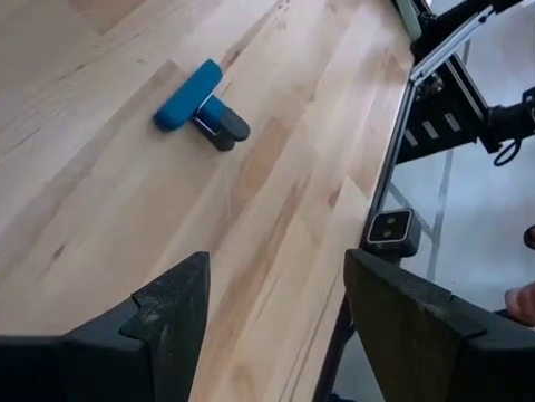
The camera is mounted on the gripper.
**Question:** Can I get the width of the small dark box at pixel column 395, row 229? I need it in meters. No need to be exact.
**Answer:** 0.05 m.

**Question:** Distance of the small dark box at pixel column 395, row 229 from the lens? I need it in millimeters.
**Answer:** 378 mm.

